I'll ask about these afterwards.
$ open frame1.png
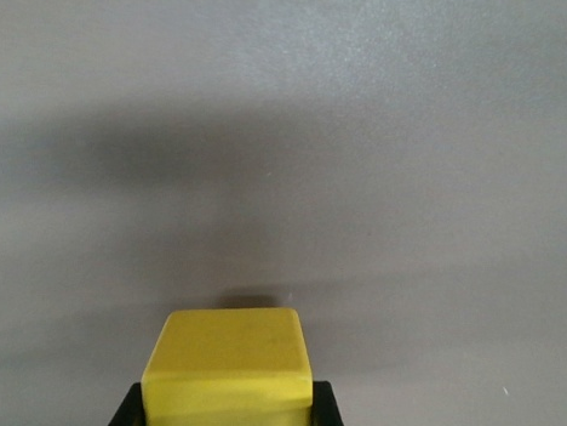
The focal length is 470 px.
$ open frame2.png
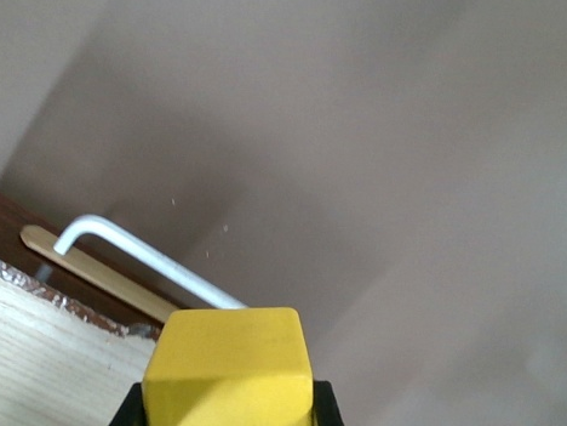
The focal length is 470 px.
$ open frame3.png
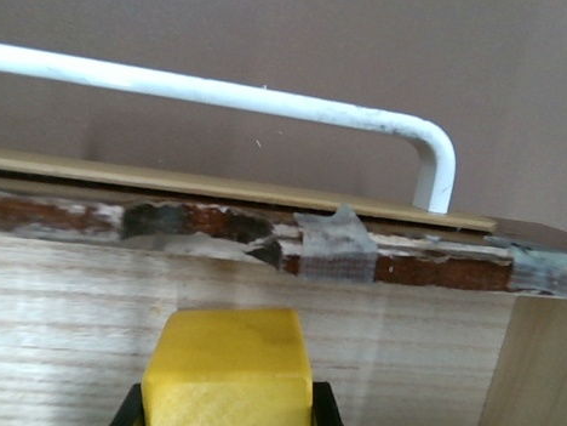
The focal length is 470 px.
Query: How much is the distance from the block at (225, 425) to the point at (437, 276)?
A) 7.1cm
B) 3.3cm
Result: A) 7.1cm
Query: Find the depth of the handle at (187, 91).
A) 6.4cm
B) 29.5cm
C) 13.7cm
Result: C) 13.7cm
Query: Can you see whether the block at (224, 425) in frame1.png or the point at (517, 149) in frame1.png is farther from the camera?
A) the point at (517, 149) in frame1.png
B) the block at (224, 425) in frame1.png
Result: A) the point at (517, 149) in frame1.png
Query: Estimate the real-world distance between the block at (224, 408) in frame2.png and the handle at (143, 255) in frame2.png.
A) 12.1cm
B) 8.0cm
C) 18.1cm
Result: C) 18.1cm
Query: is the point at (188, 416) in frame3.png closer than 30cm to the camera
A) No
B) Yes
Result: B) Yes
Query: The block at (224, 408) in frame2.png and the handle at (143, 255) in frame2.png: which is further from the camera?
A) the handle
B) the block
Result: A) the handle
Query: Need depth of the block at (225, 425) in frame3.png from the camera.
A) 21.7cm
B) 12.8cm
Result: B) 12.8cm
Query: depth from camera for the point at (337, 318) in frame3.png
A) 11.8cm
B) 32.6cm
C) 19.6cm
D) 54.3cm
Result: C) 19.6cm
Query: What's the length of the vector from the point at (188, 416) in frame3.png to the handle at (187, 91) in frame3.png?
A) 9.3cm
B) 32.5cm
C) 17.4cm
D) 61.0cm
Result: A) 9.3cm
